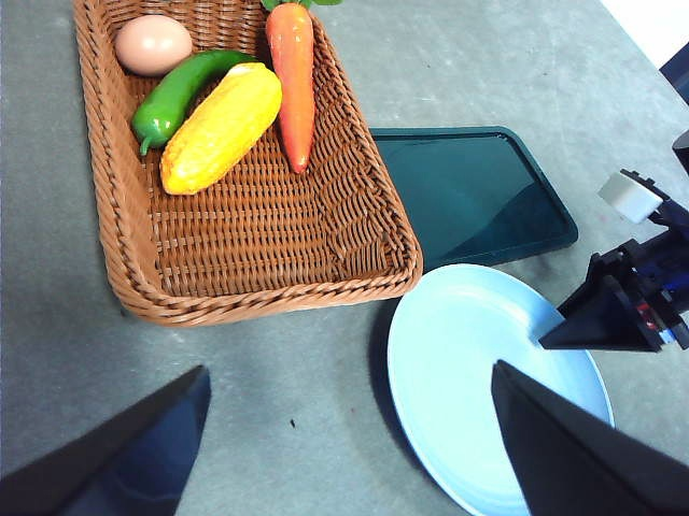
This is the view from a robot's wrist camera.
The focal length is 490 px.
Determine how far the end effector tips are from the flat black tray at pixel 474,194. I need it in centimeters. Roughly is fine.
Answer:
Approximately 42 centimeters
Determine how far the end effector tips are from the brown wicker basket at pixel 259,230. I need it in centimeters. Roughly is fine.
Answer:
Approximately 26 centimeters
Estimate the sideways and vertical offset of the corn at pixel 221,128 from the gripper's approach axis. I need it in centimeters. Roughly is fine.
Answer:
Left by 9 centimeters / up by 4 centimeters
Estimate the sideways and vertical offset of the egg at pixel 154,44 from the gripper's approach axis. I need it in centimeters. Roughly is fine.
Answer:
Left by 15 centimeters / up by 9 centimeters
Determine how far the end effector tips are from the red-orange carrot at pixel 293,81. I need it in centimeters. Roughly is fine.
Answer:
Approximately 34 centimeters
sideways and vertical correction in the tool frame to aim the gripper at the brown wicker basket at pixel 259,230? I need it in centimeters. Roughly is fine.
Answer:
Left by 7 centimeters / down by 4 centimeters
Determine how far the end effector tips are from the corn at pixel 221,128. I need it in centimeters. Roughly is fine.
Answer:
Approximately 27 centimeters
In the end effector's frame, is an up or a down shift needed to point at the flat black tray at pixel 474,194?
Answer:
Down
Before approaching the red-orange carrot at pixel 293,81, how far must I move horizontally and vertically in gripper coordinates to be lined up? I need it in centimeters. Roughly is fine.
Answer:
Left by 5 centimeters / up by 7 centimeters
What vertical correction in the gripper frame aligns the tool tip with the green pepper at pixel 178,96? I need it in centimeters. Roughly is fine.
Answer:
Up by 6 centimeters
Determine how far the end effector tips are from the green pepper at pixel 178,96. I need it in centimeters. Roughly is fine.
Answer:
Approximately 31 centimeters
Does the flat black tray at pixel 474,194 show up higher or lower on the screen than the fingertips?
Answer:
Higher
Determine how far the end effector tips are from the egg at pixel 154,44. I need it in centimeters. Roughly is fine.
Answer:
Approximately 35 centimeters
